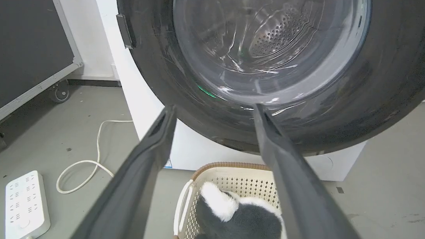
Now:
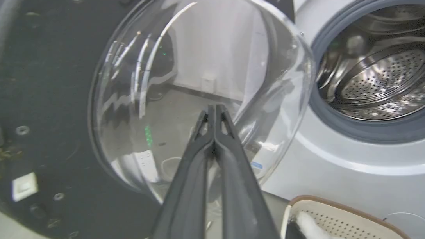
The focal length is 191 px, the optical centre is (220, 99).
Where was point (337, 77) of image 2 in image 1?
[241, 37]
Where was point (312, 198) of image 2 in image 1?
[216, 166]
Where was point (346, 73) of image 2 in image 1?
[247, 31]
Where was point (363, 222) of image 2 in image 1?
[269, 176]
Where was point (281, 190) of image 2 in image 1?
[196, 164]
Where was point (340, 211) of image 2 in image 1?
[246, 171]
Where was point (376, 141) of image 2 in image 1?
[265, 93]
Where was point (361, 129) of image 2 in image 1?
[249, 83]
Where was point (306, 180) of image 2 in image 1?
[215, 148]
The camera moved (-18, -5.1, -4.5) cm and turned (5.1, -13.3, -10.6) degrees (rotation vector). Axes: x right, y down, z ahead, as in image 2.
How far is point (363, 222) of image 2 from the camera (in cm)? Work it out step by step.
Match in image 1: (269, 176)
Lens distortion: too large to triangulate
Depth by eye ≈ 46.6 cm
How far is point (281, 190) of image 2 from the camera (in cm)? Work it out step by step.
Match in image 1: (196, 164)
Lens distortion: small
With the camera's turn undone = (196, 164) rotated by (-5.1, 13.3, 10.6) degrees = (227, 181)
Parallax in x = 227 − 281 = -54 px
Pixels from centre = 227 − 220 = 7 px
Depth = (focal length × move right − pixels from centre × move ahead) ÷ parallax = (191 × (-18) − 7 × (-4.5)) ÷ (-54) = (-3438 − (-31.5)) ÷ (-54) = -3406.5 ÷ (-54) = 63.1 cm
